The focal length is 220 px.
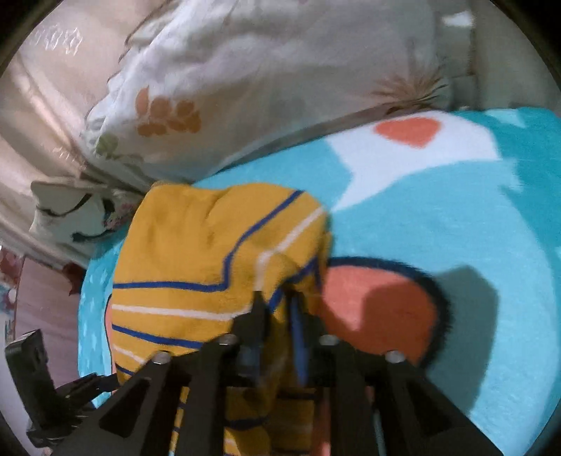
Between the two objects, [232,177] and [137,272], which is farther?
[232,177]

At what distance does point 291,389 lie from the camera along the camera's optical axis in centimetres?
9.1

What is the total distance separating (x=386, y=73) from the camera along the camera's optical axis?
0.115 metres

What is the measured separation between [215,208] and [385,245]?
0.434 ft

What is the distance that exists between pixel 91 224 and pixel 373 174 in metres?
0.517

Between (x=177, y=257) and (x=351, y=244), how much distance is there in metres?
0.131

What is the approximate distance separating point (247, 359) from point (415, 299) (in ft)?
0.317

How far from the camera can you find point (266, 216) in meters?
0.144

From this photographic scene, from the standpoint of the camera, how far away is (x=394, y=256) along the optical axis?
0.119m

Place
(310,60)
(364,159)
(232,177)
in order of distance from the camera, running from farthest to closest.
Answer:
1. (232,177)
2. (364,159)
3. (310,60)

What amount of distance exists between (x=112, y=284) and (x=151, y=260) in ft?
0.995

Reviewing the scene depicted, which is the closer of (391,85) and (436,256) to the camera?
(436,256)

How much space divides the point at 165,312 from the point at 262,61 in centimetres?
19.7

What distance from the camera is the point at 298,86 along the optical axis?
0.452 feet

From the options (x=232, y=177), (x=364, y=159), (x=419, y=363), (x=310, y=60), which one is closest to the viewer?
(x=419, y=363)

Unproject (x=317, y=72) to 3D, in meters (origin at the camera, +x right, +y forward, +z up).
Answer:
(0.031, 0.124, 0.126)

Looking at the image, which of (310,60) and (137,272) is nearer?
(310,60)

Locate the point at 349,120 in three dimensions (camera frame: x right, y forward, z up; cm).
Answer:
(6.7, 17.1, 11.2)

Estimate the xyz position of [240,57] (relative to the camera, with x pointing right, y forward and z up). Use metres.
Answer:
(-0.027, 0.113, 0.133)

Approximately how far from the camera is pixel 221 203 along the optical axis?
0.568 feet

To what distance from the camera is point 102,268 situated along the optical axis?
428 mm

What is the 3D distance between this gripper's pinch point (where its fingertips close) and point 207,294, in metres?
0.047

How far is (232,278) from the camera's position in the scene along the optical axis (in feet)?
0.429

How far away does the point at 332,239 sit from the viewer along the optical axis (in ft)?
0.490

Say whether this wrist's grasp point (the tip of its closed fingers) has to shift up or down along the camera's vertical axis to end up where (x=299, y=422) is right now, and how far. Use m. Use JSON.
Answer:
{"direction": "down", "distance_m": 0.060}

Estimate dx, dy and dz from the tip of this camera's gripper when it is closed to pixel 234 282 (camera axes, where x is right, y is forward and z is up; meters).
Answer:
(-0.027, 0.000, 0.011)

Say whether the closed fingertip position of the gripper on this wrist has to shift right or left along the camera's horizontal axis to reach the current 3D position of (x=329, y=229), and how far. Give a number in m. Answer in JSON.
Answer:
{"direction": "right", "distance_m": 0.037}
